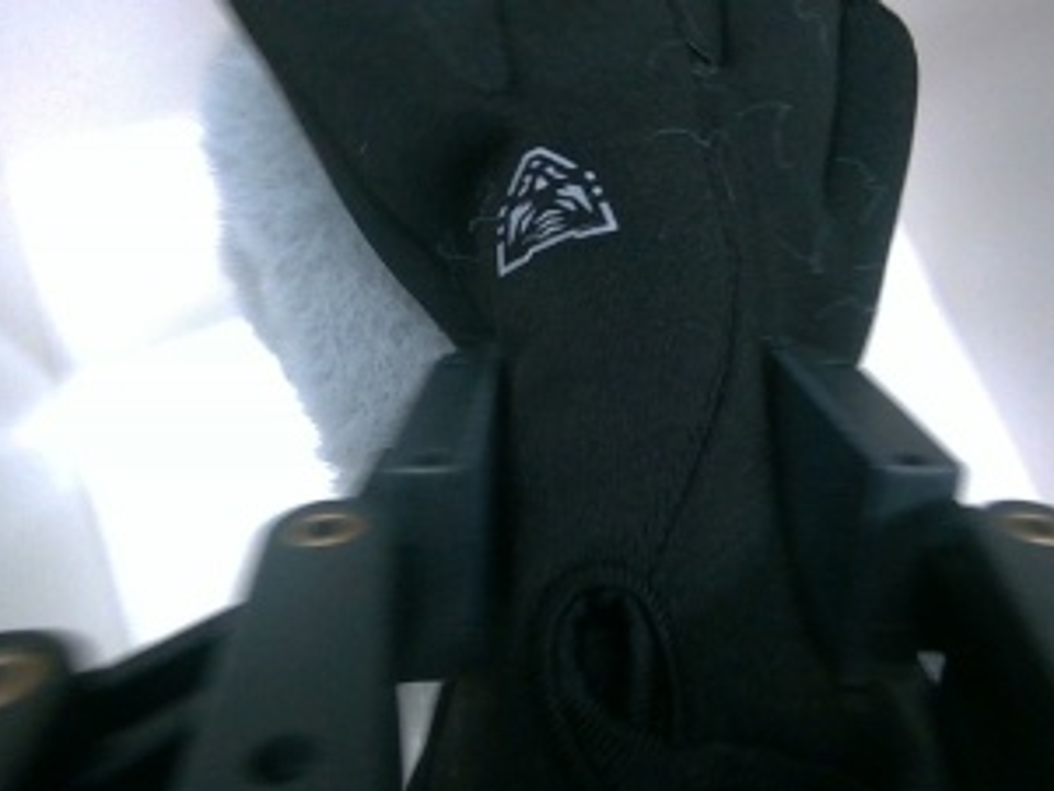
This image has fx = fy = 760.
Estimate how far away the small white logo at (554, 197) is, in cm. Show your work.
Real size ~ 1.4 cm
Endpoints: (502, 218), (596, 181)
Size in the image = sqrt((596 - 502)**2 + (218 - 181)**2) = 101 px
Distance = focal length * real size / size in the image = 760 * 1.4 / 101 = 10.5 cm
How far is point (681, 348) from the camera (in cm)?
9.7
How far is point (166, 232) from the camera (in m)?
0.18
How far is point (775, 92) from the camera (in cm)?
11.6
